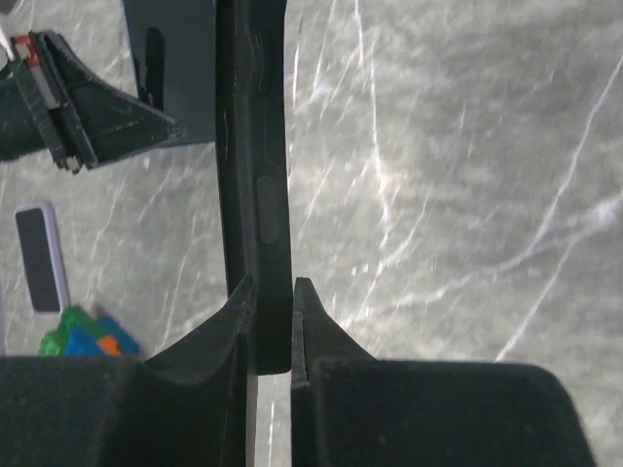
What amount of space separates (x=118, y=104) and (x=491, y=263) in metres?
0.303

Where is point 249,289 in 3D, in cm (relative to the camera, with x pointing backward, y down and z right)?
(-12.4, 1.6, -1.8)

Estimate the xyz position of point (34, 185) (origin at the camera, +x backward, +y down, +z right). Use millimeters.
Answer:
(-555, -66, -377)

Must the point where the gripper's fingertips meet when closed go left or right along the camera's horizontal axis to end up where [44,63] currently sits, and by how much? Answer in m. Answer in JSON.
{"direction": "left", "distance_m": 0.171}

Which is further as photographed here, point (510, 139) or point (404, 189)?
point (404, 189)

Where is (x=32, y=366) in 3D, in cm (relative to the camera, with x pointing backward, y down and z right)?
(-3.3, 1.1, -2.2)

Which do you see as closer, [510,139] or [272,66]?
[272,66]

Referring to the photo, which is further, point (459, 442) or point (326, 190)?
point (326, 190)

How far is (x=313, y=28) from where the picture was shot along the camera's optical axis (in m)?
0.343

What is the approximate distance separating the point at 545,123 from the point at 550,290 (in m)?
0.111

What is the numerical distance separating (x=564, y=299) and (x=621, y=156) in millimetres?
97

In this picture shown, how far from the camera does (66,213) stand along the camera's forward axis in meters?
0.531

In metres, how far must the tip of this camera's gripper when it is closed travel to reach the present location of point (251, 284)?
0.020

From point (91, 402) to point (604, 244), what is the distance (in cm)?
31.5

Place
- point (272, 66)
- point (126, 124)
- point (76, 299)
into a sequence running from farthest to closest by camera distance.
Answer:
1. point (76, 299)
2. point (126, 124)
3. point (272, 66)

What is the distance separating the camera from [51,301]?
554 mm

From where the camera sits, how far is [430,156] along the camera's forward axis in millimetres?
314

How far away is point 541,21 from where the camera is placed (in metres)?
0.272

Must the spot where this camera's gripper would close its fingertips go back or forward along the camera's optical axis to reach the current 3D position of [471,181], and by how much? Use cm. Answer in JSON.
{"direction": "forward", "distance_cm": 15.5}

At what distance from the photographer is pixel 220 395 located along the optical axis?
0.065m

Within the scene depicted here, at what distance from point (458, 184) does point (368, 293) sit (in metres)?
0.112

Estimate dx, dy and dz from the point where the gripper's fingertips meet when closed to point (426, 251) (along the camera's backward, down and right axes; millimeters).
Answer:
(-176, -4, 99)

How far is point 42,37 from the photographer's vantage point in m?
0.277

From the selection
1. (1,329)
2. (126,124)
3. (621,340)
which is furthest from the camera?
(1,329)

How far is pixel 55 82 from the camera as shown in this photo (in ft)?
0.942

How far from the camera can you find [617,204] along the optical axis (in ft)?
0.876

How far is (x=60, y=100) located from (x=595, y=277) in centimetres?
38.2
